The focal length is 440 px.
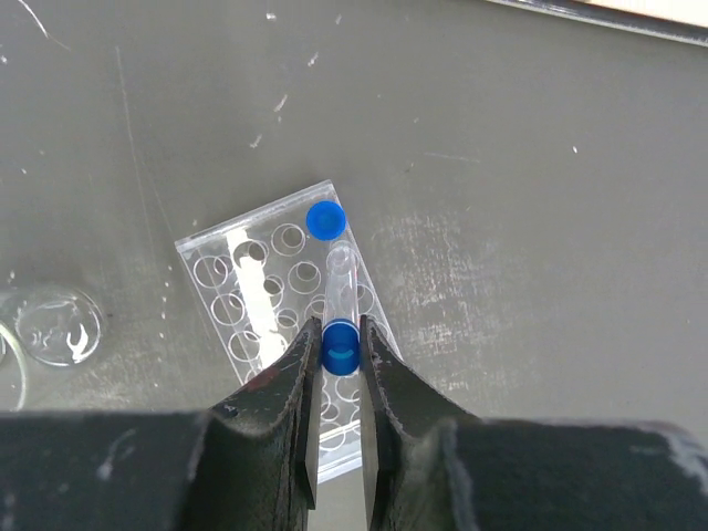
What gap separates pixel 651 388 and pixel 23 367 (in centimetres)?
35.4

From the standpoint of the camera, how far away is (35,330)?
0.23m

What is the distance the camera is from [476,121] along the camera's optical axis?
0.746 feet

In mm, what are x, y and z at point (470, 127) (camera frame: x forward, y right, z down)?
(228, 62, -75)

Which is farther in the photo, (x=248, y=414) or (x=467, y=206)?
(x=467, y=206)

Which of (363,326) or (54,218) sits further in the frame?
(54,218)

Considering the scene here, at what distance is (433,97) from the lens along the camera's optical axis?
0.22 metres

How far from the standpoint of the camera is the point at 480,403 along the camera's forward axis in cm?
24.9

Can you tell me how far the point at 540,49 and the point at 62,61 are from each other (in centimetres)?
24.1

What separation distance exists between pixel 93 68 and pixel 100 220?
75mm

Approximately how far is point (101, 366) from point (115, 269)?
5.4cm

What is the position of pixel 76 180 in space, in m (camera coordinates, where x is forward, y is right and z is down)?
(0.218, -0.141, -0.045)

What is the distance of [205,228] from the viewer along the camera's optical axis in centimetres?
22.5

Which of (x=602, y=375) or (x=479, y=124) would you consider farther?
(x=602, y=375)

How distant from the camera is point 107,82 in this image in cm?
21.3

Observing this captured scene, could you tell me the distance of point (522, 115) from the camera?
22.9 centimetres

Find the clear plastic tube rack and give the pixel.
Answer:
(252,290)

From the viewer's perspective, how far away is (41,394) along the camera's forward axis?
23.1 cm
